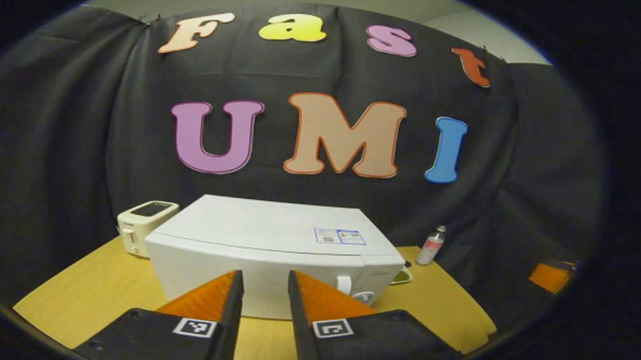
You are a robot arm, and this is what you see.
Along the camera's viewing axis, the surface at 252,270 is 10.7 inches out.
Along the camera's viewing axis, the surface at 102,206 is 21.0 inches out.
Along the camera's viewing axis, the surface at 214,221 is 13.9 inches out.
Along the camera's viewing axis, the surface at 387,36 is 23.4 inches out.
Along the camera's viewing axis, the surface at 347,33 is 24.0 inches out.
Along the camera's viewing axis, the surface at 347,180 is 26.0 inches out.
